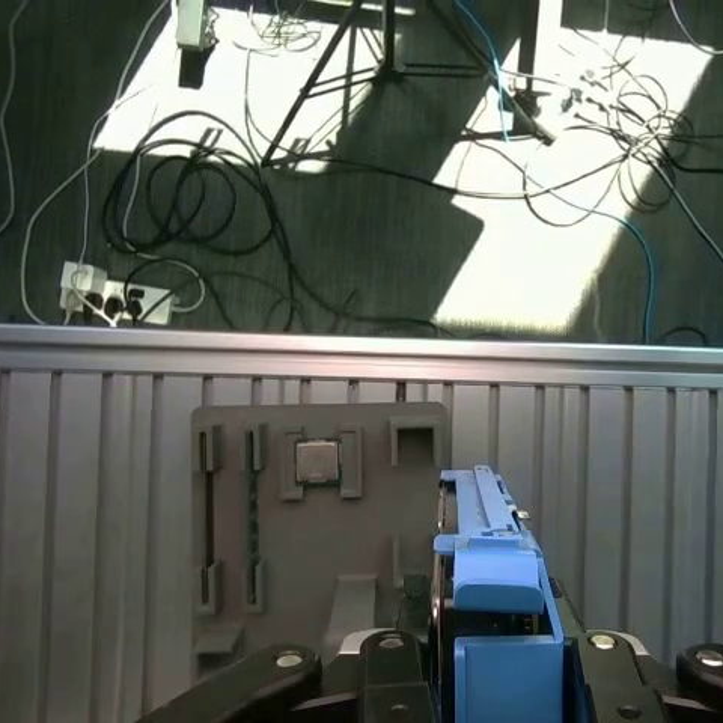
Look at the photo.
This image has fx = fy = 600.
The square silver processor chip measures 3.3 cm across.
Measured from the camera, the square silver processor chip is 47.8 cm away.
